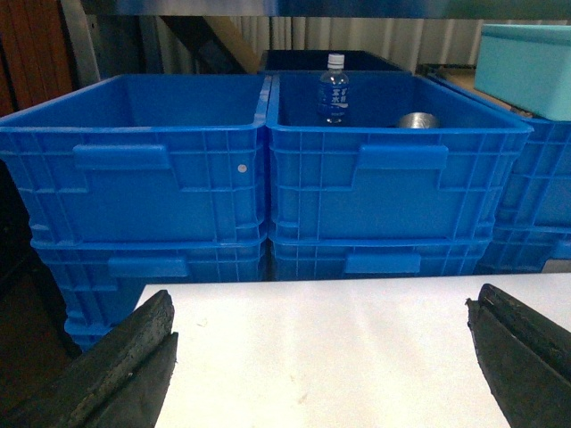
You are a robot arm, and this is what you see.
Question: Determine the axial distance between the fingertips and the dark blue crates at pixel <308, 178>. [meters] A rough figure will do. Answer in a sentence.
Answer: The fingertips would draw level with the dark blue crates at pixel <308, 178> after a forward move of 0.33 m.

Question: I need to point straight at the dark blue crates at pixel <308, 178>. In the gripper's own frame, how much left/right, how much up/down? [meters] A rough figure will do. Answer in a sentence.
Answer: Aligning the claw with the dark blue crates at pixel <308, 178> in gripper coordinates takes 0.01 m right and 0.11 m down.

